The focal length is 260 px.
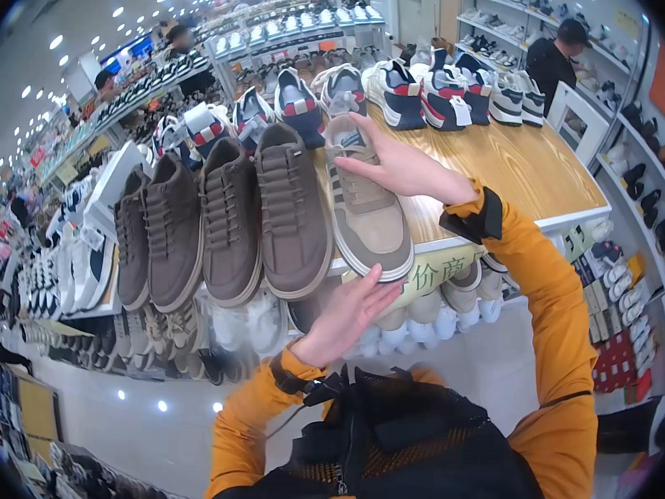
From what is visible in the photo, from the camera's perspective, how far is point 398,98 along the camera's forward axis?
0.448 m

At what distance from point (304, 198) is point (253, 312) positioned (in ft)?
1.398

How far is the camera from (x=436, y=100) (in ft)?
1.490

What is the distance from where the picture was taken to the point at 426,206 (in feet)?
1.320

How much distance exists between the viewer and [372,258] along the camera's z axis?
312 millimetres

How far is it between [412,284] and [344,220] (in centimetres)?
14.3

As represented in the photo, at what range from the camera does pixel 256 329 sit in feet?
2.085

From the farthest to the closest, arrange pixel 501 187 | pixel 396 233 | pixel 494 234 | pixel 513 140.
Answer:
1. pixel 513 140
2. pixel 501 187
3. pixel 396 233
4. pixel 494 234

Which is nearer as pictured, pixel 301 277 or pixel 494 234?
pixel 494 234

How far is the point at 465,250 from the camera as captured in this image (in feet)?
1.181

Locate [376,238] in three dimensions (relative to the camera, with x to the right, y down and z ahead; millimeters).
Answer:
(54, -13, 312)

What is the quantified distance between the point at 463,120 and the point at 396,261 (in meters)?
0.349

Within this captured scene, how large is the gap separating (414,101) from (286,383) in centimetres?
55.3

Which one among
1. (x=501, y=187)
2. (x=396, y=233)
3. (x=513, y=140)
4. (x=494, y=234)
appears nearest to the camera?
(x=494, y=234)

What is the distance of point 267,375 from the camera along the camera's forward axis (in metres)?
0.304

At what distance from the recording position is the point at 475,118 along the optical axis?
47.9cm

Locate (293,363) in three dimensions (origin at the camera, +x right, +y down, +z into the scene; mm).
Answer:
(-50, 147, 306)

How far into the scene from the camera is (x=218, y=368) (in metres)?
0.977

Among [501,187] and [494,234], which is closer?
[494,234]

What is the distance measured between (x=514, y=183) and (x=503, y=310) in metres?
0.839

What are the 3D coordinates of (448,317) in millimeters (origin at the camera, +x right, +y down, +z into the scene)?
(466, 275, 934)

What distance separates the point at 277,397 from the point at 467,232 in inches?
13.15

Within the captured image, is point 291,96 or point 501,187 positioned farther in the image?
point 291,96
